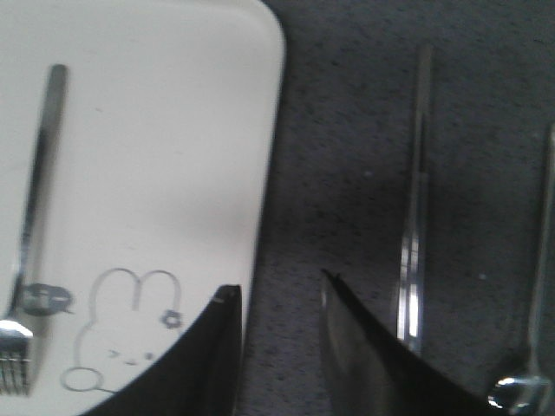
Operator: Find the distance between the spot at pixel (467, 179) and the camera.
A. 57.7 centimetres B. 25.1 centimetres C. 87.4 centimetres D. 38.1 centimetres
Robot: B
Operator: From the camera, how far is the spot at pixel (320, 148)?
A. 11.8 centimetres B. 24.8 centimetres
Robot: B
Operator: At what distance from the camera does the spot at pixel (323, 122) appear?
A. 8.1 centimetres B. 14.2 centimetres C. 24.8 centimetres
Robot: C
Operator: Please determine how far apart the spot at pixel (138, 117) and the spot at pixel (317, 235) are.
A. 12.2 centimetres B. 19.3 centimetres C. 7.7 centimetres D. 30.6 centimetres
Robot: A
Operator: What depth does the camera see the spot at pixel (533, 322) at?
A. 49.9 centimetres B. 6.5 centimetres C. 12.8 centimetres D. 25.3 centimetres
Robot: D
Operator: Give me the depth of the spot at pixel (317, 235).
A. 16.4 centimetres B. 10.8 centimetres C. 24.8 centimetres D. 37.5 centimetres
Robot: C
